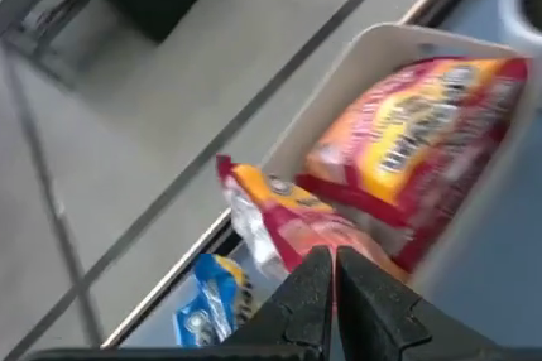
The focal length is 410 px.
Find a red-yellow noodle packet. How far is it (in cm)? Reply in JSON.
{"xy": [397, 160], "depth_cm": 24.2}
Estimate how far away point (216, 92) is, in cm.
184.6
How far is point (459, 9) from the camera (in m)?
0.388
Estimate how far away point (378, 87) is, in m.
0.297
